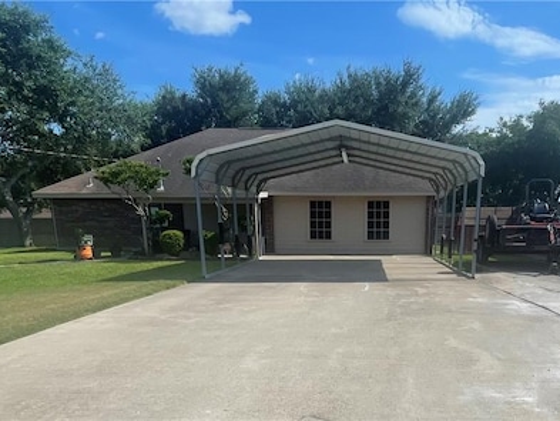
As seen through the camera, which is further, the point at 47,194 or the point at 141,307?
the point at 47,194

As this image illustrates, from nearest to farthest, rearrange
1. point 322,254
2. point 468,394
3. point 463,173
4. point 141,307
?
point 468,394
point 141,307
point 463,173
point 322,254

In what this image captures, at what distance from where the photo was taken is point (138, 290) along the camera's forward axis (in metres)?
9.83

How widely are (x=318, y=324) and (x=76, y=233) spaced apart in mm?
15849

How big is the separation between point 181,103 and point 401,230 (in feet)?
63.1

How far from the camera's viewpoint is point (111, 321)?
7014 millimetres

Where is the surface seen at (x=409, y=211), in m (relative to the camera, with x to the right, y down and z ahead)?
(4.94, 0.05, 19.18)

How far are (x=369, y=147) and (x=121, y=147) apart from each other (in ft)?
64.6

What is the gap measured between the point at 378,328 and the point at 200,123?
2842 centimetres

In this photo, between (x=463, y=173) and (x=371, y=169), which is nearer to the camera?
(x=463, y=173)

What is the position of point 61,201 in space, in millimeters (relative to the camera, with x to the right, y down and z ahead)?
(-8635, -343, 21526)

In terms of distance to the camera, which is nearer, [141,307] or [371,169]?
[141,307]

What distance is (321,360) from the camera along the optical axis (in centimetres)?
483

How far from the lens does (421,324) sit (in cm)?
631

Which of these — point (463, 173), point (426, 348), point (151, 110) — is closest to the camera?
point (426, 348)

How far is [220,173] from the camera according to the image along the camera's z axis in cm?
1378

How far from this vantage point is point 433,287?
969 centimetres

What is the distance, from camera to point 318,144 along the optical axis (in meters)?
13.1

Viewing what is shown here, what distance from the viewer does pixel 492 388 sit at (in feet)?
12.7

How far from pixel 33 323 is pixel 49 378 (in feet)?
8.62

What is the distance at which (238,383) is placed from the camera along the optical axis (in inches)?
167

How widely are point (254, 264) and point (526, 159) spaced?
2365cm

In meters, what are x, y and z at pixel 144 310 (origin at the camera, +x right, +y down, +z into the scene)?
(-1.98, 1.47, 7.84)
